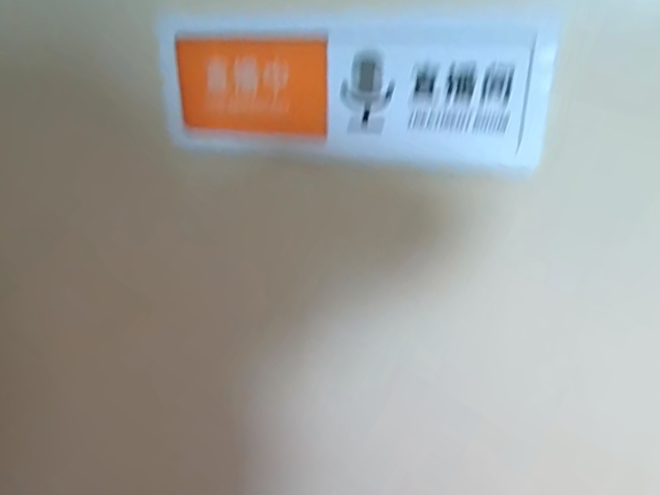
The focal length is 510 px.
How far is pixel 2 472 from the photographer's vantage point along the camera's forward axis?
0.506 metres

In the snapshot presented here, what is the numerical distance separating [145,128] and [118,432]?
1.274 feet

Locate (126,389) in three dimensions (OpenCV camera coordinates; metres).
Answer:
(-0.221, 0.154, 0.558)

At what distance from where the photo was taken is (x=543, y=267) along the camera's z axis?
0.423 m

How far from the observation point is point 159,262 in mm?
481

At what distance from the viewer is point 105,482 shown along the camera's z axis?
0.603 m

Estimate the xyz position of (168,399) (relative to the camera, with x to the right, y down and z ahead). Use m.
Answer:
(-0.192, 0.181, 0.610)

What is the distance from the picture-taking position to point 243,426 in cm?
70.5

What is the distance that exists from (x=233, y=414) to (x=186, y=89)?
20.20 inches

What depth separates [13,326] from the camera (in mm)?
382

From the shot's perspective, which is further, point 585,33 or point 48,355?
point 48,355

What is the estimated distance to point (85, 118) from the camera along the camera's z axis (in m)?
0.272

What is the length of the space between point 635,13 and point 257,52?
9.09 inches

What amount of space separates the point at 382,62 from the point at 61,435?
50.1cm

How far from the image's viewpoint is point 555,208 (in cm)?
38.8

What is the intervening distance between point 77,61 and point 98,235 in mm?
167

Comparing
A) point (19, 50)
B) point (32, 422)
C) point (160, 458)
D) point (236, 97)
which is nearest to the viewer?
point (19, 50)

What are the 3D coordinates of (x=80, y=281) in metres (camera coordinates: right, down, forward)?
(-0.192, 0.026, 0.397)

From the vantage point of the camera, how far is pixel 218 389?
654 millimetres

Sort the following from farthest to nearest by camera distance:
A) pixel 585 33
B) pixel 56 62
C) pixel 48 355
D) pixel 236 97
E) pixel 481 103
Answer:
pixel 48 355 > pixel 585 33 > pixel 236 97 > pixel 481 103 > pixel 56 62

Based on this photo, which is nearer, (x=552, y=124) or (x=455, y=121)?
(x=455, y=121)

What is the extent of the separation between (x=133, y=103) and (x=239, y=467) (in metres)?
0.561

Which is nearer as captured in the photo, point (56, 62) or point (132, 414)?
point (56, 62)
